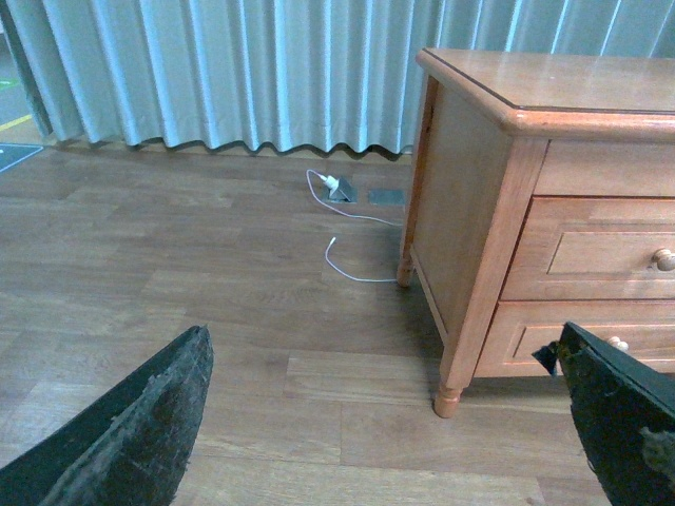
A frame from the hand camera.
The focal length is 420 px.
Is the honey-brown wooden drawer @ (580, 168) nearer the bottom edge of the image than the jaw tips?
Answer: no
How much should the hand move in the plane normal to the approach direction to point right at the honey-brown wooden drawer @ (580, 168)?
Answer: right: 242 millimetres, down: 67 millimetres
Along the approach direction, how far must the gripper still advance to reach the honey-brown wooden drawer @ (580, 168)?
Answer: approximately 341 millimetres
